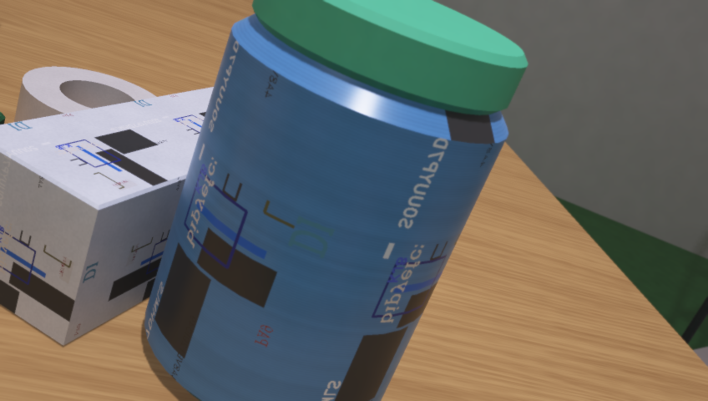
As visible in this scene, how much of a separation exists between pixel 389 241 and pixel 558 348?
0.520ft

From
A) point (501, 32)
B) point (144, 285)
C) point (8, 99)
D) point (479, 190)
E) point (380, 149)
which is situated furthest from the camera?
point (501, 32)

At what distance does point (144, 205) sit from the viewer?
0.202 m

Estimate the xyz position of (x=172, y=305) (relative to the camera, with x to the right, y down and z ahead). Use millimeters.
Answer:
(-48, 27, 193)

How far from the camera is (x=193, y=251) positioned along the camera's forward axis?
18.6 centimetres

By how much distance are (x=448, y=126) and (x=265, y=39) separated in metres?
0.047

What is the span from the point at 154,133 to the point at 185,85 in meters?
0.198

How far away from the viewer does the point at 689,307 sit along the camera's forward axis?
115.85 inches

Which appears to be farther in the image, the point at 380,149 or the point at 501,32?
the point at 501,32

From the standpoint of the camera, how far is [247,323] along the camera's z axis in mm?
180

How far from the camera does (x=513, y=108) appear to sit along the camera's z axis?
11.624 feet

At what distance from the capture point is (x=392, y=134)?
16.0cm

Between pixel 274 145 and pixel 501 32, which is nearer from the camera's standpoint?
pixel 274 145

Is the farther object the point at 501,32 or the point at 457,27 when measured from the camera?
the point at 501,32

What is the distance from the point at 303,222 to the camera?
168 millimetres

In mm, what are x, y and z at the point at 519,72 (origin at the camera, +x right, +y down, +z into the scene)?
(39, -30, 174)

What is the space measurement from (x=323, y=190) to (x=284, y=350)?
1.71 inches

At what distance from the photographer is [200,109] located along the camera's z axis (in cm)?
27.0

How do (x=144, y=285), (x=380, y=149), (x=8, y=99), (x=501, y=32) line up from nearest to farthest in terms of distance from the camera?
(x=380, y=149), (x=144, y=285), (x=8, y=99), (x=501, y=32)

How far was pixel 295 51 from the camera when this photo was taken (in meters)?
0.165

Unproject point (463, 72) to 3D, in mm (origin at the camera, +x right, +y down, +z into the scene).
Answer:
(24, -28, 160)

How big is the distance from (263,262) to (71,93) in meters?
0.189

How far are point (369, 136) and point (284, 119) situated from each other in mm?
19
